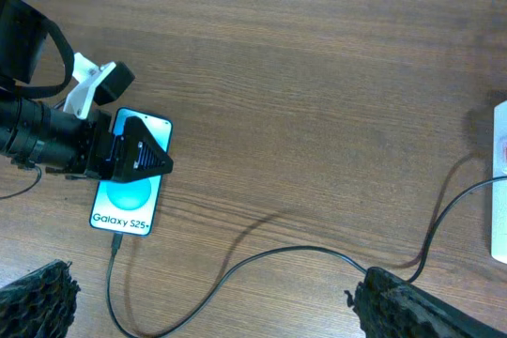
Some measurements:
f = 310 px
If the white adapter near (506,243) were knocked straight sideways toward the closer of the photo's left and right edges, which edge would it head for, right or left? right
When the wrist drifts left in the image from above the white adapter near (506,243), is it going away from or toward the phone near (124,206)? toward
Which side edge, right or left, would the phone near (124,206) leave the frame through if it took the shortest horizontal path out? left
